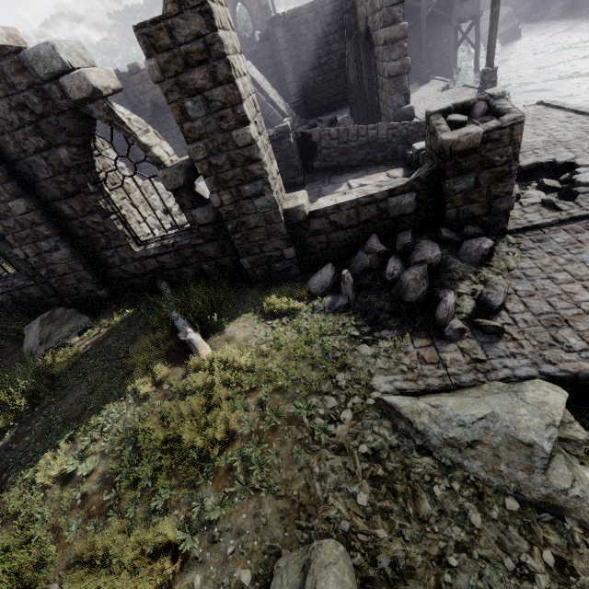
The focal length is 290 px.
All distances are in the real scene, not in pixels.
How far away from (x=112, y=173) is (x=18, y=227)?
355 centimetres

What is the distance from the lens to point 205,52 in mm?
4770

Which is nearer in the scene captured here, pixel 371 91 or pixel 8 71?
pixel 8 71

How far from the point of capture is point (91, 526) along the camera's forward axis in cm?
379

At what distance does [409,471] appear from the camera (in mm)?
3611

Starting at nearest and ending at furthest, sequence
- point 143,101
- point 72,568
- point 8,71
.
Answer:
point 72,568
point 8,71
point 143,101

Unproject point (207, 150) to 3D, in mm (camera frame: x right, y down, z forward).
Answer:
(-1681, -2783, 5691)

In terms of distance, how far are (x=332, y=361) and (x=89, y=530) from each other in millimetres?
3945

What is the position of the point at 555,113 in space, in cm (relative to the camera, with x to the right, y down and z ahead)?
(990, -686, 1117)

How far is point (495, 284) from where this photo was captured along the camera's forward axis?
5.27 meters

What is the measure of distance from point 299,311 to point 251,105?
418cm

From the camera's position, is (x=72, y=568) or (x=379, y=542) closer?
(x=379, y=542)

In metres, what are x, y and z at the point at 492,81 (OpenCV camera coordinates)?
(9.92, -10.65, 14.73)

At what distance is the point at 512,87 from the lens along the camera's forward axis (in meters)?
22.1

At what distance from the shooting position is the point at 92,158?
6469mm

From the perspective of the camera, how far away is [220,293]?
24.9 feet

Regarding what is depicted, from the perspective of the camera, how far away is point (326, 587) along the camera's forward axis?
2.34 meters

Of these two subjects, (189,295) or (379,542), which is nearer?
(379,542)

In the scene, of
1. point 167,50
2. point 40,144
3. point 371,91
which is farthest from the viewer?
point 371,91

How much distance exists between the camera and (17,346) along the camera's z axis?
8039 millimetres

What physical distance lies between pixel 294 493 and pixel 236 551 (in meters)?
0.84

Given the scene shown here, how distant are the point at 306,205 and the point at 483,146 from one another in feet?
11.6

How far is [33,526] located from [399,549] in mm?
4794
